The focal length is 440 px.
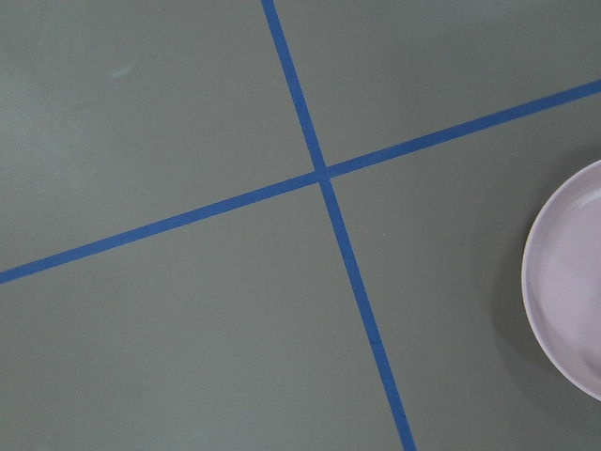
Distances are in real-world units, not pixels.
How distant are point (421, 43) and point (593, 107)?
152mm

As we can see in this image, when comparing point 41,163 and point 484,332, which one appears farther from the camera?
point 41,163

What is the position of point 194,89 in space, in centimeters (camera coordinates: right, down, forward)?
(-9.3, -12.1, 38.3)

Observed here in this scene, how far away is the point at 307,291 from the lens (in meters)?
0.370

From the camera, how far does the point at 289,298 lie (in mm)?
371

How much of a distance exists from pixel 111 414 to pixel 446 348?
29.2 centimetres

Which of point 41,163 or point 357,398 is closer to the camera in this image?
point 357,398

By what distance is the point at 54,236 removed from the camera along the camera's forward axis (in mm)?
386

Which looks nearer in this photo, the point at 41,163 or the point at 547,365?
the point at 547,365

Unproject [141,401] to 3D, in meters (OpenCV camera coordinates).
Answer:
(-0.137, 0.150, 0.376)

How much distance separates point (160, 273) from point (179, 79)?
0.563ft

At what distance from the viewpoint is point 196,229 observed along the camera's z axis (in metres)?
0.378

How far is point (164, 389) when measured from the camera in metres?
0.375

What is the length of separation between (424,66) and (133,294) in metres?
0.318

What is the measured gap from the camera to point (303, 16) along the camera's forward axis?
1.245ft

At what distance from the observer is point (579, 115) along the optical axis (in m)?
0.361

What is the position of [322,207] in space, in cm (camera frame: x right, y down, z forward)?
(1.9, -1.7, 37.2)

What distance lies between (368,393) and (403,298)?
8.4cm

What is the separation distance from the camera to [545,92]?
1.192ft

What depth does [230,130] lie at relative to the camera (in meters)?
0.380

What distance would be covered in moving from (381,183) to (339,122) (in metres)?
0.064
